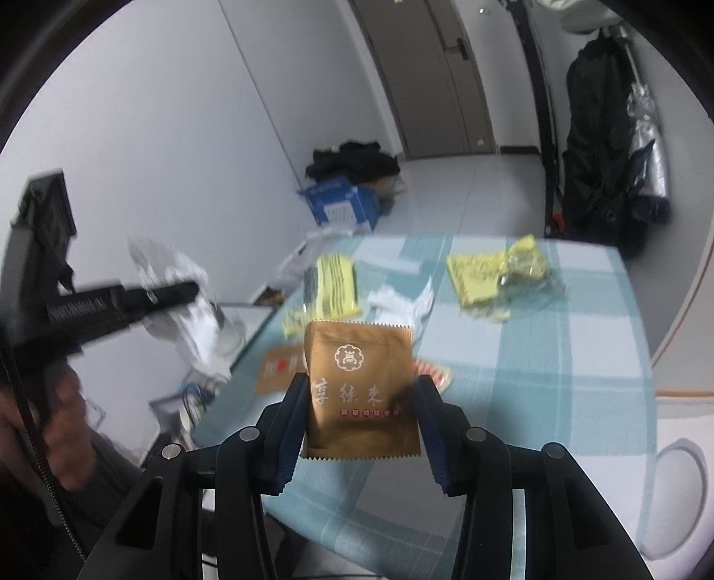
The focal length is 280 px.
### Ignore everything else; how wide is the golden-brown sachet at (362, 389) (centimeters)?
4.0 centimeters.

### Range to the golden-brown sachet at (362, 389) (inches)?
4.2 inches.

